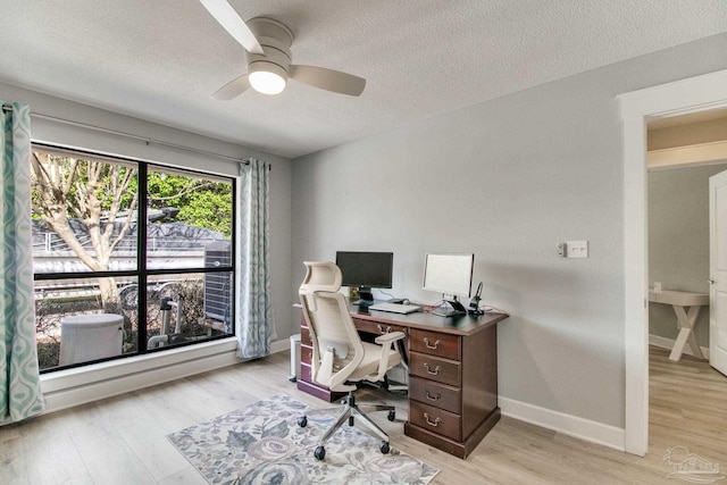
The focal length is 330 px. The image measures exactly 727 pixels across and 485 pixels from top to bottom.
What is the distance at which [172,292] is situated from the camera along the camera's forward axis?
11.3 feet

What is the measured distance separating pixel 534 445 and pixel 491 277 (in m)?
1.15

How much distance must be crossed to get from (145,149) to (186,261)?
1186mm

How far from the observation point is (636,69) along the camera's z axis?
6.84 feet

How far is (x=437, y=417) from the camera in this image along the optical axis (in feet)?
6.96

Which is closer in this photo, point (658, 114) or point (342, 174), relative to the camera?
point (658, 114)

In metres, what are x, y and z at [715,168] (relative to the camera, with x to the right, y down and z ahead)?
(4.10, -0.86, 3.84)

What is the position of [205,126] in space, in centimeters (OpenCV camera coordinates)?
(-158, -115, 328)

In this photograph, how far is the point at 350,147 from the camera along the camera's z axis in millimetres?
3713

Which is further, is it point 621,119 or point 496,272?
point 496,272

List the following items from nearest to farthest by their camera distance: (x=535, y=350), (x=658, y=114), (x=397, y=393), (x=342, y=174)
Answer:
(x=658, y=114) → (x=535, y=350) → (x=397, y=393) → (x=342, y=174)

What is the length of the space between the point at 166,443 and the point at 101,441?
0.44 metres

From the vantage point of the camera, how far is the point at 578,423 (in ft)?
7.29

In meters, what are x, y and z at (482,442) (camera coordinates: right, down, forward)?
(0.78, 1.32, 2.17)

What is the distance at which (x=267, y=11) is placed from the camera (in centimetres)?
165

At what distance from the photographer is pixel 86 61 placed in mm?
2121

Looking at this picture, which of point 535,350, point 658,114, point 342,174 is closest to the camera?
point 658,114

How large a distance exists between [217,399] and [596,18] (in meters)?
3.68

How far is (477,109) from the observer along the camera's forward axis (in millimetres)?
2738

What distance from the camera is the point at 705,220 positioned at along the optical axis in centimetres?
394

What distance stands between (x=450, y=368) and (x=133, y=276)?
297 cm

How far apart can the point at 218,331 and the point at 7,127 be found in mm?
2519

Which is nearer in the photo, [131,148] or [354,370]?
[354,370]
